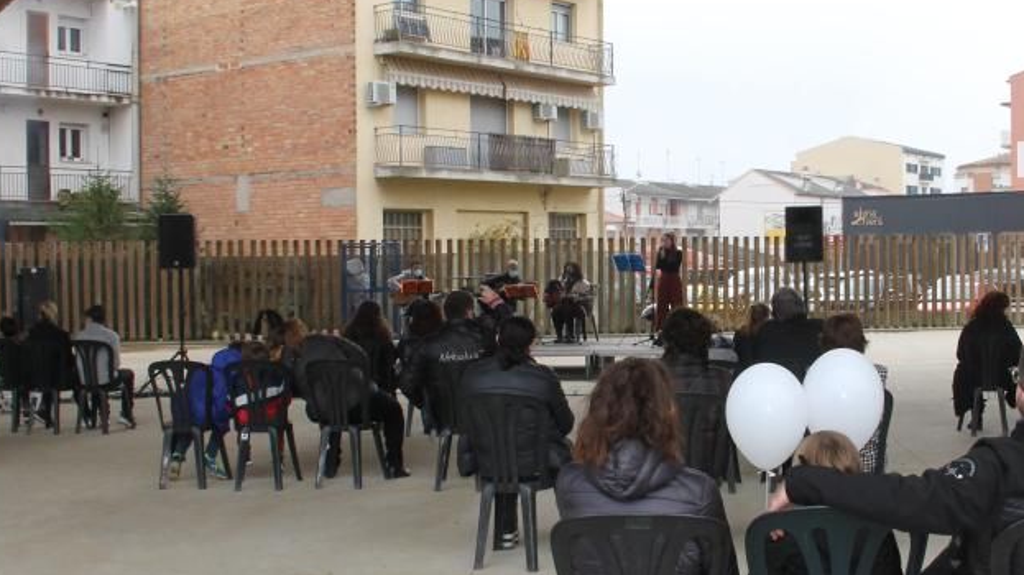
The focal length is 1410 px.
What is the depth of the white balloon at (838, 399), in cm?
423.8
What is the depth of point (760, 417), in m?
4.180
